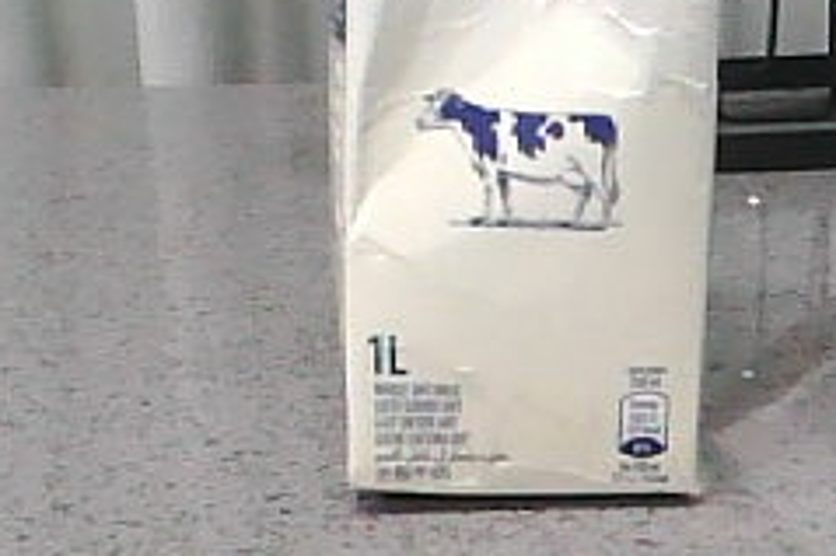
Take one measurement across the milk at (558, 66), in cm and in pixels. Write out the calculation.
Actual size ≈ 7.1 cm
Edges: (334, 66), (715, 66)
Size in the image = 715 − 334 = 381 px
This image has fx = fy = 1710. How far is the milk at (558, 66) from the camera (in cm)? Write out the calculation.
Depth = focal length × actual size / size in the image = 1710 × 7.1 / 381 = 31.9 cm
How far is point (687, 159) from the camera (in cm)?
32.5
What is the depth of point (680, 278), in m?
0.336
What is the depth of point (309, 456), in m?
0.386
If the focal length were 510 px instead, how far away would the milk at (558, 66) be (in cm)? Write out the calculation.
Depth = focal length × actual size / size in the image = 510 × 7.1 / 381 = 9.5 cm
